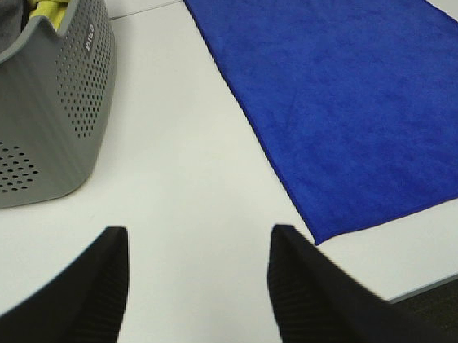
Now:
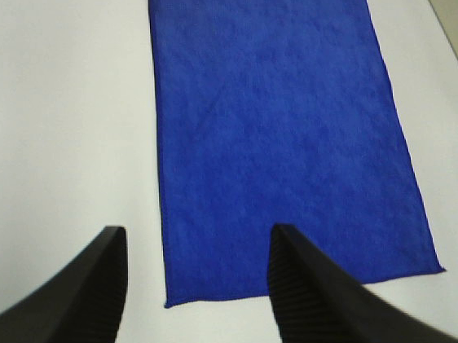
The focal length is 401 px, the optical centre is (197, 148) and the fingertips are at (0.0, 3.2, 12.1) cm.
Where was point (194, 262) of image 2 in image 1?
[325, 208]
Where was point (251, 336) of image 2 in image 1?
[407, 248]
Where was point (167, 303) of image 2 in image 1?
[316, 241]
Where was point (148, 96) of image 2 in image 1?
[242, 121]
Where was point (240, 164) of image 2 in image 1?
[335, 133]
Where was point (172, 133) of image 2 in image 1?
[269, 134]
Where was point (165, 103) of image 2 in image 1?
[256, 119]
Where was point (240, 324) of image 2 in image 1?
[391, 241]
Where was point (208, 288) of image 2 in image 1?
[346, 222]
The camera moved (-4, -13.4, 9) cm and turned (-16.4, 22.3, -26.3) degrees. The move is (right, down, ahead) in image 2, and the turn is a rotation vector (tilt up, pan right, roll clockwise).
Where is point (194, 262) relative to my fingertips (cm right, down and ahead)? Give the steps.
Same point in image 1: (325, 208)
Lens distortion: small
With the camera's turn undone = (325, 208) rotated by (16.4, -22.3, 26.3) degrees = (157, 108)
Disparity in y = 108 - 262 = -154 px
Pixels from centre = 108 - 148 = -40 px
Depth = (focal length × move down - pixels from centre × move ahead) / disparity = (401 × (-13.4) - (-40) × 9) / (-154) = (-5373.4 - (-360)) / (-154) = -5013.4 / (-154) = 32.6 cm
Right of the camera = (x - centre x) × depth / focal length = (194 - 197) × 32.6 / 401 = -0.2 cm
Down from the camera = (y - centre y) × depth / focal length = (262 - 148) × 32.6 / 401 = 9.3 cm
From the fingertips = (right, down, depth) - fingertips = (-0.2, 9.3, 32.6) - (0.0, 3.2, 12.1) = (-0.2, 6.1, 20.5) cm
Between the fingers? no
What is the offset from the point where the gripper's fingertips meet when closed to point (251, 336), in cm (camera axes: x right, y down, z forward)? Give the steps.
Same point in image 1: (407, 248)
Lens distortion: small
With the camera's turn undone = (407, 248) rotated by (16.4, -22.3, 26.3) degrees = (202, 168)
Disparity in y = 168 - 336 = -168 px
Pixels from centre = 168 - 148 = 20 px
Depth = (focal length × move down - pixels from centre × move ahead) / disparity = (401 × (-13.4) - 20 × 9) / (-168) = (-5373.4 - 180) / (-168) = -5553.4 / (-168) = 33.1 cm
Right of the camera ≈ 4.4 cm
Down from the camera ≈ 15.3 cm
From the fingertips = (right, down, depth) - fingertips = (4.4, 15.3, 33.1) - (0.0, 3.2, 12.1) = (4.4, 12.1, 21.0) cm
Between the fingers? no
